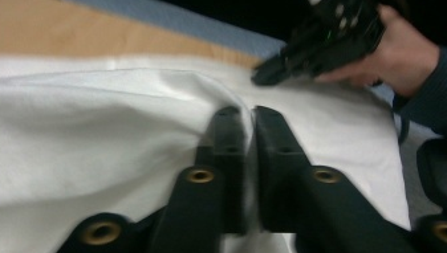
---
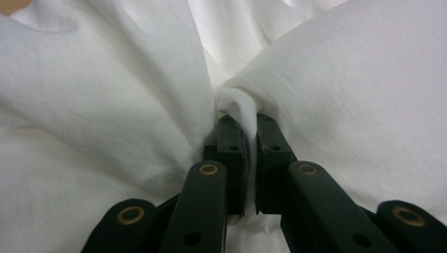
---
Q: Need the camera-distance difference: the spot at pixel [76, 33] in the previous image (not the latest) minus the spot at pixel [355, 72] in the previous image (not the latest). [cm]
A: about 7.5 centimeters
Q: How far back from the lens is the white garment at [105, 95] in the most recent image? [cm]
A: about 10.4 centimeters
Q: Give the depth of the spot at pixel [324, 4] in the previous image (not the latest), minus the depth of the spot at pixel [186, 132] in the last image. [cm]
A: 16.5 centimeters
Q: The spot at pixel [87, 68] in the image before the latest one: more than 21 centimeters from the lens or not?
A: yes
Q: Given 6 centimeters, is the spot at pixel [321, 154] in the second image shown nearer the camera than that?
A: no
